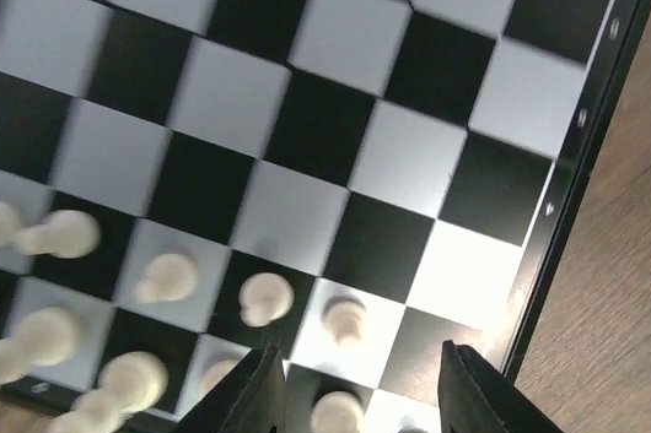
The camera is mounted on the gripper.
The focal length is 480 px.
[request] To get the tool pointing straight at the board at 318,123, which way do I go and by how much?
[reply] 1.4 centimetres left and 2.7 centimetres up.
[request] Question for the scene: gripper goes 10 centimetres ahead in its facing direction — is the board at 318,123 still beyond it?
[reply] No.
